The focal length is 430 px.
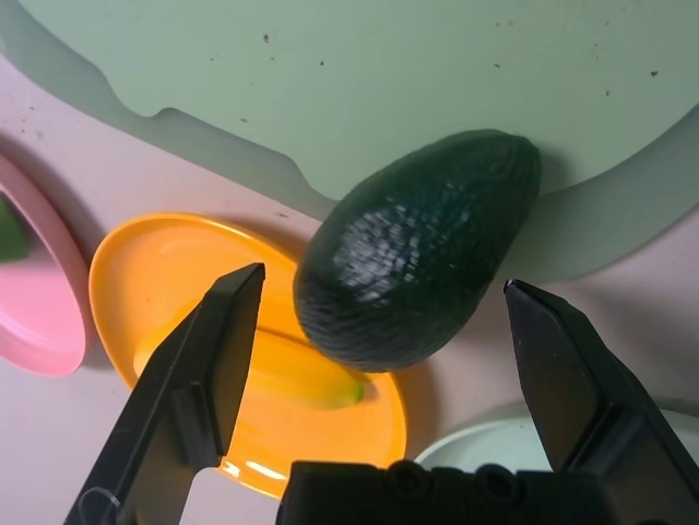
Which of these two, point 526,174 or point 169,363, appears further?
point 526,174

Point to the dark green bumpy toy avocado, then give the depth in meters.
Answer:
(422, 247), 0.120 meters

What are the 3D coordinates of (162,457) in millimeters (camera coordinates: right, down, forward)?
(-32, 33, 73)

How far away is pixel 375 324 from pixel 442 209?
0.04 m

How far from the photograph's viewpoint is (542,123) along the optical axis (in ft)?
0.43

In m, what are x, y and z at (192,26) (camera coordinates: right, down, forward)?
(-0.061, -0.093, 0.167)

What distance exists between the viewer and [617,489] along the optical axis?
0.255 ft

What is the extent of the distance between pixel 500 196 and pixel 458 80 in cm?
4.3

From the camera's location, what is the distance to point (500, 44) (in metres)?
0.13

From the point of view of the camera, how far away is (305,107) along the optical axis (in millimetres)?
163

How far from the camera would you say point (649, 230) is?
0.438ft

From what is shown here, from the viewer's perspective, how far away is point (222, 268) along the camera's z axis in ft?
0.71

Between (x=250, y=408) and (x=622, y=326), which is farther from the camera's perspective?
(x=250, y=408)

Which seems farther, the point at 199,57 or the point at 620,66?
the point at 199,57

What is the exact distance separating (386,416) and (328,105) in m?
0.15

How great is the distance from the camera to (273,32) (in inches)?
6.08

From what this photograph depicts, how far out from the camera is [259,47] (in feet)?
0.52

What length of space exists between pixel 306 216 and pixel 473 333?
0.09m
